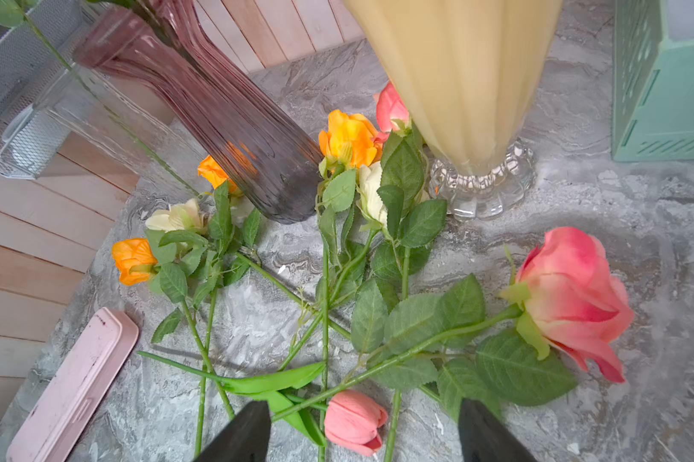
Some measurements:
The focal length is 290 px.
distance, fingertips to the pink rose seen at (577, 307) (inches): 5.5
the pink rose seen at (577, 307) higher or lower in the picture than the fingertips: higher
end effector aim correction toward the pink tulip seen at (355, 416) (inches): left 0.4, then down 4.2
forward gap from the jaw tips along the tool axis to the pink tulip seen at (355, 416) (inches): 2.9
